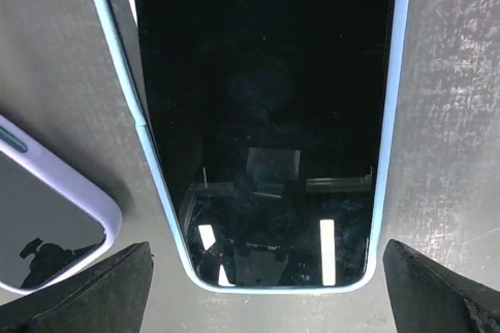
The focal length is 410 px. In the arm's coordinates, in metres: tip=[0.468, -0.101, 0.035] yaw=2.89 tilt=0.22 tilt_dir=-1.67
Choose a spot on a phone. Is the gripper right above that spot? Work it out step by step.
Phone: at (16, 216)
Spot straight below the gripper: (266, 244)
Offset right in the image ≈ -0.091 m
Offset up in the image ≈ 0.014 m
Image right, in the arm's axes = (cos(yaw), sin(yaw)) = (cos(2.89), sin(2.89)) = (-0.969, 0.249)
Image up, in the arm's axes = (-sin(yaw), cos(yaw)) = (-0.249, -0.969)
Move = offset right × image right + offset up × image up = -0.091 × (-0.969, 0.249) + 0.014 × (-0.249, -0.969) = (0.085, -0.036) m
Target = tip + move = (0.468, -0.101) + (0.085, -0.036) = (0.553, -0.137) m
Length of the move = √(0.085² + (-0.036)²) = 0.092 m
Lined up (within 0.02 m)? 0.092 ≥ 0.02, so no
